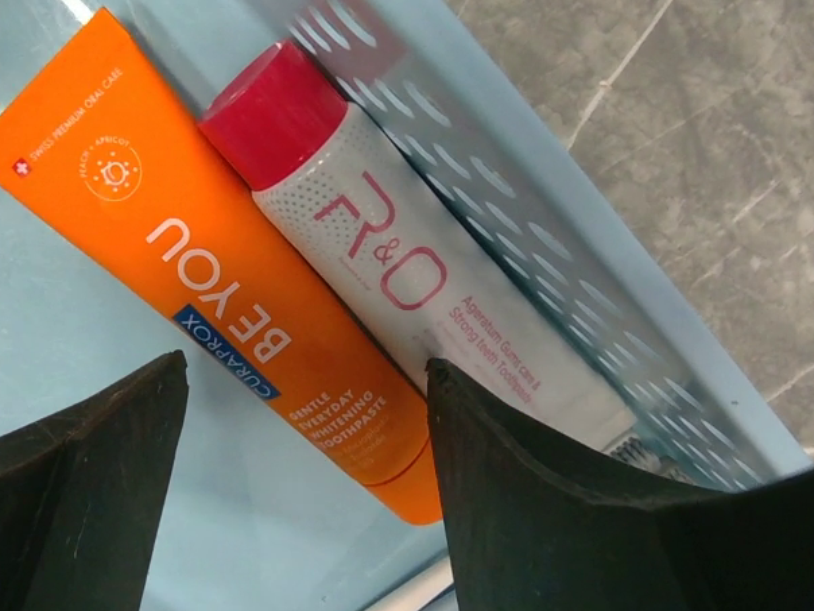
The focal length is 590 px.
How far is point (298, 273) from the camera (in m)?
0.137
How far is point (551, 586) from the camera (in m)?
0.067
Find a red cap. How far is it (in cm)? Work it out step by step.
Position in the image: (272, 118)
Opposite edges: (226, 158), (321, 74)
Size in pixels = √((321 - 226)² + (158 - 74)²) = 127 px
True size ≈ 2.6 cm
Distance from the camera = focal length · true size / size in pixels = 590 · 2.6 / 127 = 12.1 cm
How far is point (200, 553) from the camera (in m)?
0.192
